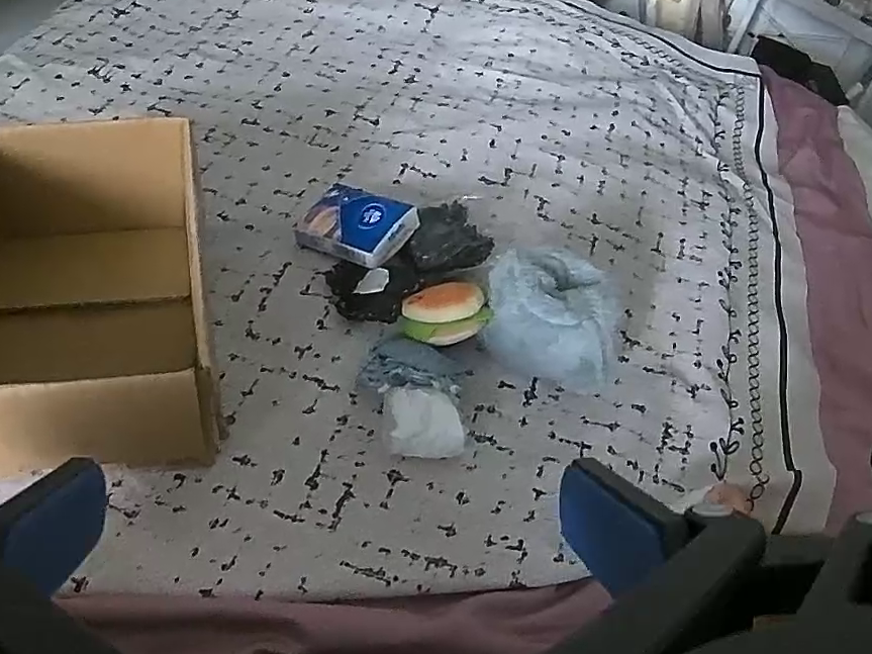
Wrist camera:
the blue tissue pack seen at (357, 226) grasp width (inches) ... 2.8
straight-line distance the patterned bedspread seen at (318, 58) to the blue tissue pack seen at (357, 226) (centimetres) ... 26.5
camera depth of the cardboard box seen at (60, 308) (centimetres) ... 45.1
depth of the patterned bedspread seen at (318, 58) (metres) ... 0.685
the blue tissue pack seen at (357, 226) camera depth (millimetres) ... 489
